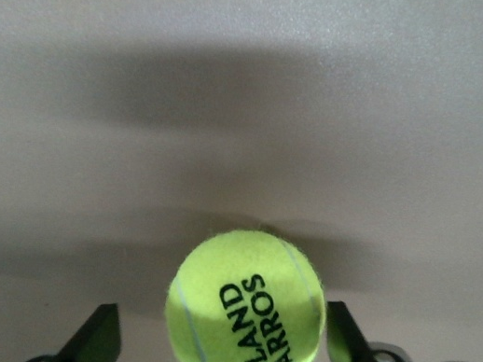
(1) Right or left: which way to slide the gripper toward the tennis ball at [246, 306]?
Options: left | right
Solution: right
